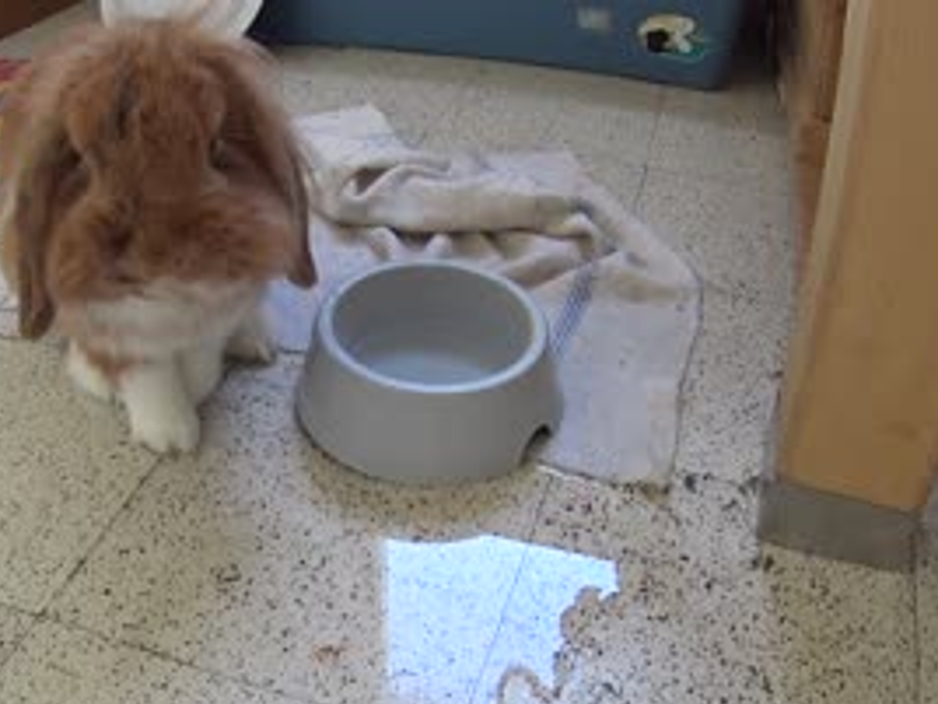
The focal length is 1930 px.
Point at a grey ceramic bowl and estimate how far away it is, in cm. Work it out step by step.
Position in the image: (428, 376)
Edges: (302, 376), (554, 376)
Size in the image = 554 - 302 = 252 px
Physical size: about 16.6 cm
Depth = focal length * physical size / size in the image = 1930 * 16.6 / 252 = 127.1 cm
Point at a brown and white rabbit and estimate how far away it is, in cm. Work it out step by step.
Position in the image: (152, 211)
Edges: (138, 22), (162, 450)
Size in the image = sqrt((162 - 138)^2 + (450 - 22)^2) = 429 px
Physical size: about 25.7 cm
Depth = focal length * physical size / size in the image = 1930 * 25.7 / 429 = 115.6 cm
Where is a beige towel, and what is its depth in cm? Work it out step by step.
Position in the image: (533, 250)
Edges: (299, 127), (680, 387)
Size in the image = sqrt((680 - 299)^2 + (387 - 127)^2) = 461 px
Physical size: about 35.1 cm
Depth = focal length * physical size / size in the image = 1930 * 35.1 / 461 = 146.9 cm
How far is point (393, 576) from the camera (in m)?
1.200
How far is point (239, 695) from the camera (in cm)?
113.6
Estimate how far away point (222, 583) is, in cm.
120.3
